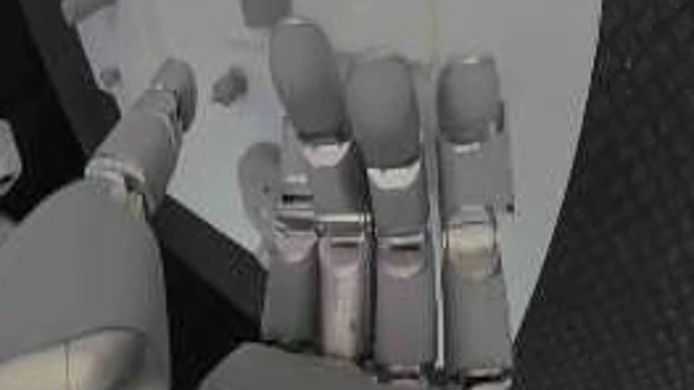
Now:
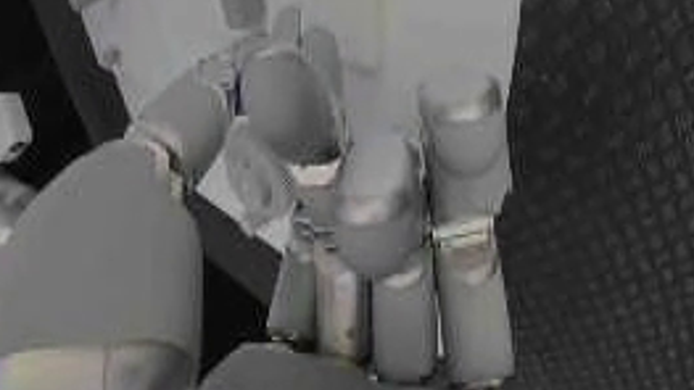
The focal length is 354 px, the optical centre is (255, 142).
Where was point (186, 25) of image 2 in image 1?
[194, 32]
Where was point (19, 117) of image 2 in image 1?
[7, 147]
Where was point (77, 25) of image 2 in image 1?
[74, 44]
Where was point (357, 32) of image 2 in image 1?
[407, 20]
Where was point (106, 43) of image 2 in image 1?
[105, 63]
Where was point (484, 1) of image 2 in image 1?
out of view
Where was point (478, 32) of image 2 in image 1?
[550, 11]
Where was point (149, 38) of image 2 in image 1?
[152, 51]
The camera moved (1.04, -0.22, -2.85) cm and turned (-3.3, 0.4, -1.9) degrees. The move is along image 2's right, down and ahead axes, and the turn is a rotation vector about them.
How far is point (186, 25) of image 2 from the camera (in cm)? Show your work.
Same point in image 1: (194, 32)
Lens distortion: too large to triangulate
Estimated depth ≈ 23.2 cm
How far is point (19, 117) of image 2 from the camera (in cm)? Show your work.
Same point in image 1: (7, 147)
Lens distortion: too large to triangulate
Estimated depth ≈ 30.4 cm
